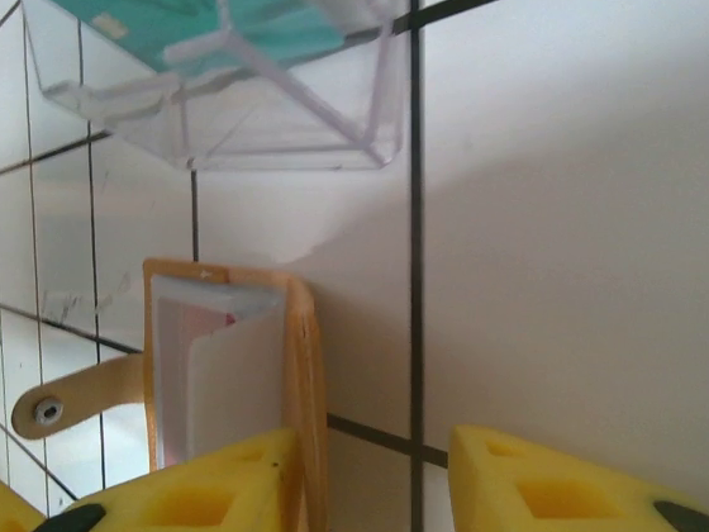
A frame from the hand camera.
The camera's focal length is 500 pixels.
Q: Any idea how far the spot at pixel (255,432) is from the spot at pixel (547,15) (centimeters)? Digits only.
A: 11.2
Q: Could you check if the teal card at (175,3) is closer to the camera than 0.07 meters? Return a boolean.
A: False
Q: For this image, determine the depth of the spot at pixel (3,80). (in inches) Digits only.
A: 13.8
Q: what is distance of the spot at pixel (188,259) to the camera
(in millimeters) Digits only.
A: 187
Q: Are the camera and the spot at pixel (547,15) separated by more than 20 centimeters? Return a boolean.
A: False
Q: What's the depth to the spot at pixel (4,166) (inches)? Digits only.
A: 14.2
